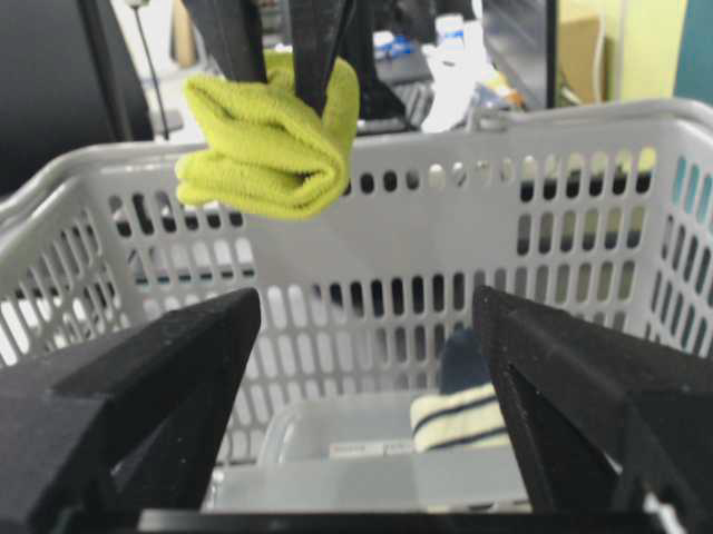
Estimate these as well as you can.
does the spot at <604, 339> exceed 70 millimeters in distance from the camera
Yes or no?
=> Yes
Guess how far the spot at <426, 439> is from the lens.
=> 374 millimeters
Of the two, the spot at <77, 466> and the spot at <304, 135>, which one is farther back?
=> The spot at <304, 135>
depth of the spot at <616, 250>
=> 426 millimeters
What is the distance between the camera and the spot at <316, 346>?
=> 458 millimeters
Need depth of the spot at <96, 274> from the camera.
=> 410 millimeters
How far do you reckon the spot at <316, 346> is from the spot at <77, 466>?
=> 379 millimeters
